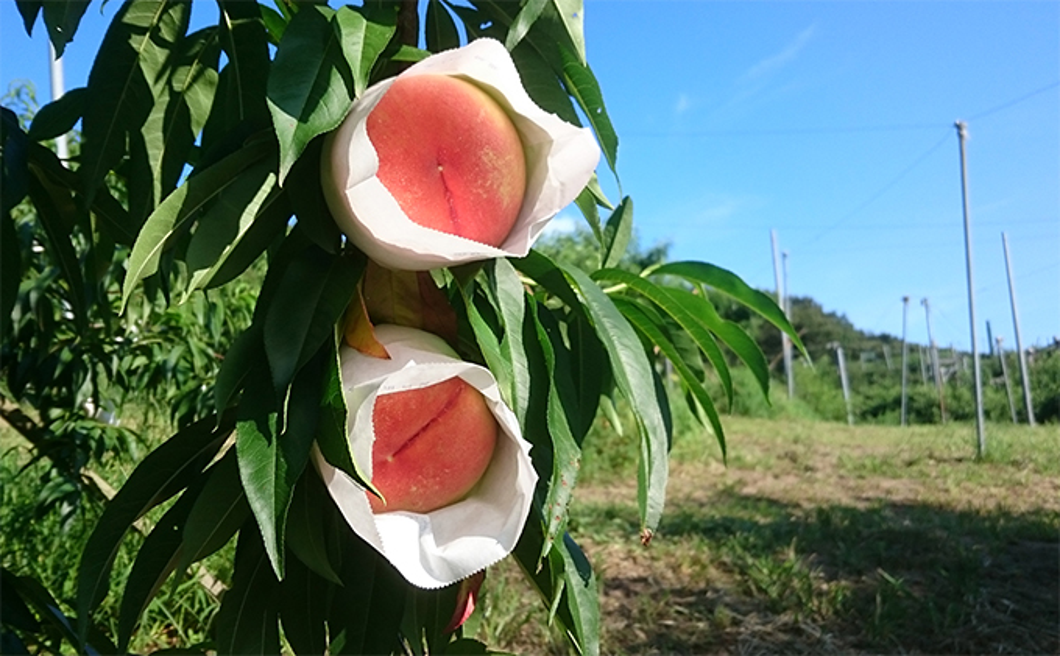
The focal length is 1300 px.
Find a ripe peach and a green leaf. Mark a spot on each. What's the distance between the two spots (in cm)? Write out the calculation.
Ripe peach: at (449, 156), depth ~ 59.0 cm
Green leaf: at (635, 395), depth ~ 60.5 cm
Difference in the image plane ~ 13.9 cm
Depth difference = 60.5 - 59.0 = 1.5 cm
Total distance = sqrt(difference in the image plane**2 + depth difference**2) = sqrt(13.9**2 + 1.5**2) = 14.0 cm
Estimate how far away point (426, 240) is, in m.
0.58
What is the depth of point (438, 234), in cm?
58.2
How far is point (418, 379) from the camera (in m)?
0.59
